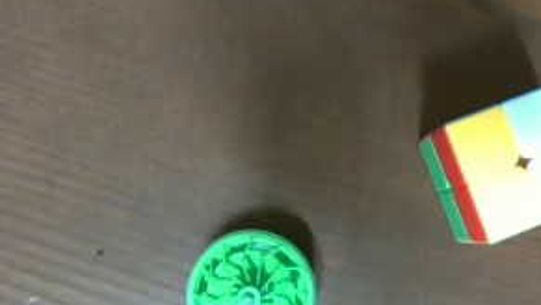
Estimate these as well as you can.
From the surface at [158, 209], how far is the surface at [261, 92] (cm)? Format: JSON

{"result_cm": 6.9}

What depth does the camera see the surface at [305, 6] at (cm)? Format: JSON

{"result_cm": 28.4}

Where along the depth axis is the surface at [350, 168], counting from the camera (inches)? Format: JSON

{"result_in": 10.8}

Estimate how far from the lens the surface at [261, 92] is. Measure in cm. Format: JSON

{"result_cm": 28.0}

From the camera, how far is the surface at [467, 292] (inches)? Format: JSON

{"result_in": 10.4}

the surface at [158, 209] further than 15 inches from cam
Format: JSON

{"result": false}

